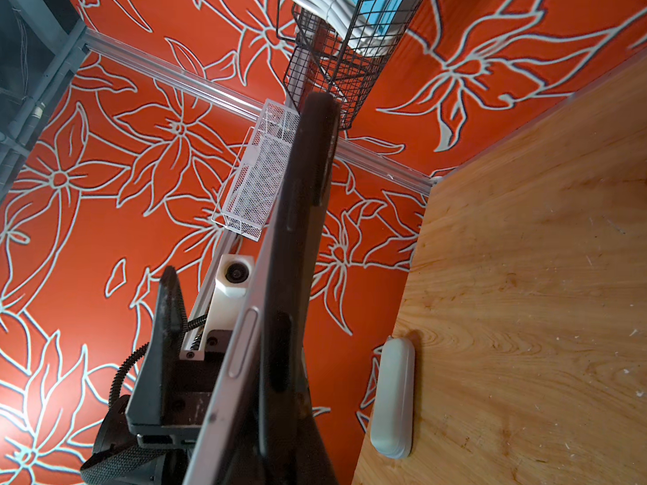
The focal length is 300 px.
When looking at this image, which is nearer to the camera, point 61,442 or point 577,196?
point 577,196

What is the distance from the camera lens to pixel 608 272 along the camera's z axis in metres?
0.336

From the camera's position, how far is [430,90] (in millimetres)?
566

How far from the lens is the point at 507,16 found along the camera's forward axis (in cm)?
42.4

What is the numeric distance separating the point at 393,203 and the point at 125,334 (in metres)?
0.717

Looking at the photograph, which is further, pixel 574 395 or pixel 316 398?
pixel 316 398

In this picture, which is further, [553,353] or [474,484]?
[474,484]

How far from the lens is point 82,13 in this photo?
24.58 inches

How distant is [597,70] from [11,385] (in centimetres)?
114.0

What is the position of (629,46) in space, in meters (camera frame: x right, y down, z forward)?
(0.366, -0.222, 0.418)

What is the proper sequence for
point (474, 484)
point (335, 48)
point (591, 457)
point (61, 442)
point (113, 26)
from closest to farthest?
1. point (591, 457)
2. point (474, 484)
3. point (335, 48)
4. point (61, 442)
5. point (113, 26)

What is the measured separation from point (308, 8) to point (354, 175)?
475 millimetres

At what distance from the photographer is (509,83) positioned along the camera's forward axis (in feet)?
1.669

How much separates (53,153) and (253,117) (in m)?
0.491

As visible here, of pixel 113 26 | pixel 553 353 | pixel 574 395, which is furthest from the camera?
pixel 113 26

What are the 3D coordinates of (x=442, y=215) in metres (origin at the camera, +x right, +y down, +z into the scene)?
(0.249, -0.054, 0.683)

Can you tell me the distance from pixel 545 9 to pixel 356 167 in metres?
0.454

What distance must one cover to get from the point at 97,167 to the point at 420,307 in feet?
2.596

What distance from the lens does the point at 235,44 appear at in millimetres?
586

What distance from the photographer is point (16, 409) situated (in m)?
0.542

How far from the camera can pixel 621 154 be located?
370mm

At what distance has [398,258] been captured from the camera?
31.45 inches

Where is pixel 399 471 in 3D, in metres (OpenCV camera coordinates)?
(0.118, 0.343, 0.505)
